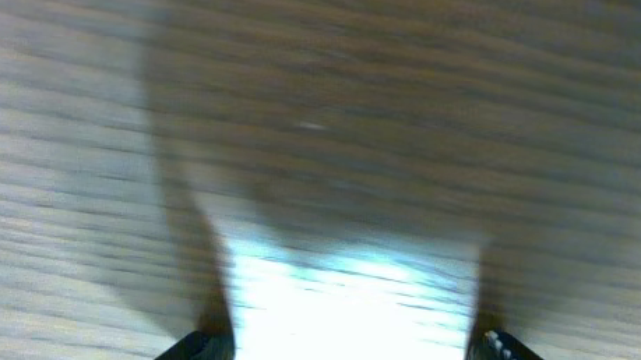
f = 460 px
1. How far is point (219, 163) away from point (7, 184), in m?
Approximately 0.039 metres.
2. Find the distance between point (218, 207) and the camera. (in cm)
The camera is 8.2 centimetres from point (218, 207).
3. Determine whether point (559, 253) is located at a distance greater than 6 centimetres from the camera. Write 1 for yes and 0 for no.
1
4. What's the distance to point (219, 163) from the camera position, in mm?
Depth: 79 millimetres.
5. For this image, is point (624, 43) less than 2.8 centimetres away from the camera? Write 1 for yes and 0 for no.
0
